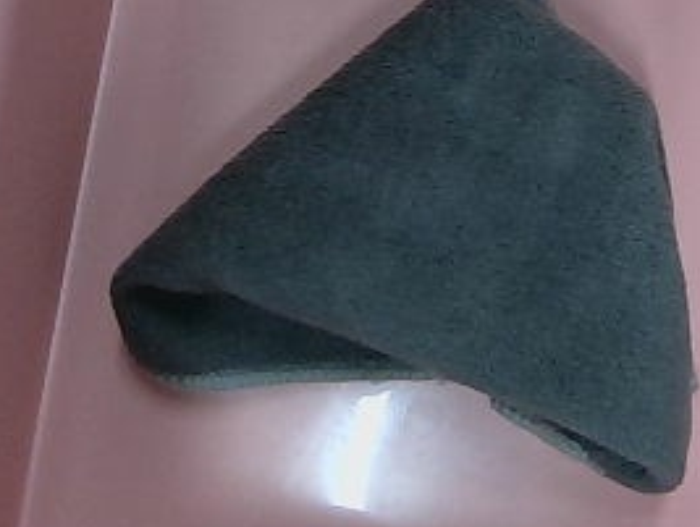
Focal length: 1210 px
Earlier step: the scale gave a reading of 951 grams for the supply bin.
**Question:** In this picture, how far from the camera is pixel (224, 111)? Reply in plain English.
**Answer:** Somewhere near 371 millimetres.

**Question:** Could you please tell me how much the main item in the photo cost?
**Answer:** Sorry, the photo can't tell me that.

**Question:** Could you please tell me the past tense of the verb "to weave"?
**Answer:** Wove (or sometimes weaved).

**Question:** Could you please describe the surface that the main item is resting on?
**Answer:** It is resting on a smooth, shiny, pinkish surface.

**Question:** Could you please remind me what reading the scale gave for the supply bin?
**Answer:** The scale gave a reading of 951 grams for the supply bin.

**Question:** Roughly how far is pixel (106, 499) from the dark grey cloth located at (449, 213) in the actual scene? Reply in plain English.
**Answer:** Roughly 139 millimetres in a straight line.

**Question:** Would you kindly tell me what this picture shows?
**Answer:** The picture shows a dark grey, folded piece of cloth-like material lying on a glossy pinkish surface with a bright reflection in it.

